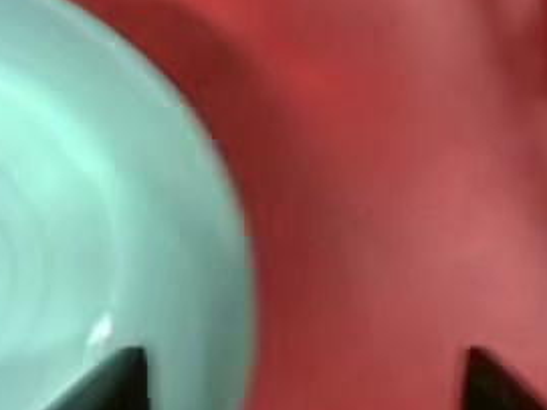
Q: For this image, determine the depth of the surface at (293,83). Round it.
A: The distance between the lens and the surface at (293,83) is 0.16 meters.
Q: which of the surface at (449,43) and the surface at (75,241) does the camera see from farther away
A: As for the surface at (449,43) and the surface at (75,241), the farther away is the surface at (449,43).
Q: Does the surface at (91,207) sit beyond the 0.08 meters mark from the camera? Write 1 for yes and 0 for no.
A: 1
